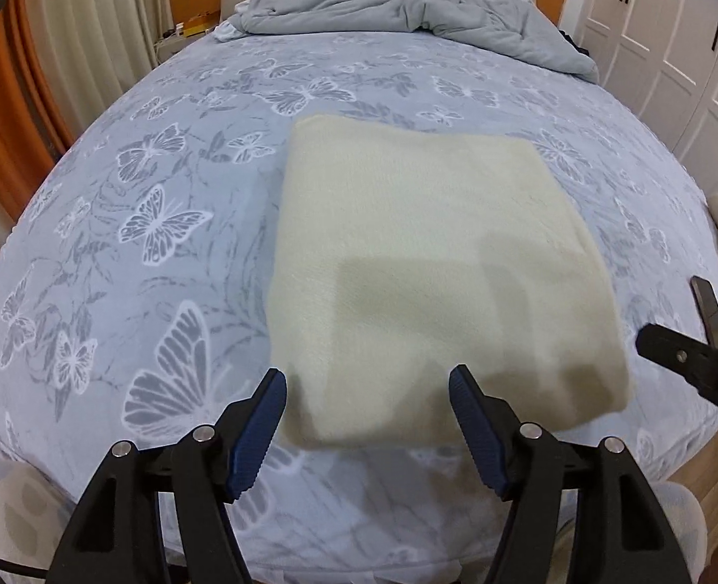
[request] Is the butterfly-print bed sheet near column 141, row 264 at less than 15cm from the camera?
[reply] Nope
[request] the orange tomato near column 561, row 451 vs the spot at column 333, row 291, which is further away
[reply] Orange tomato not found
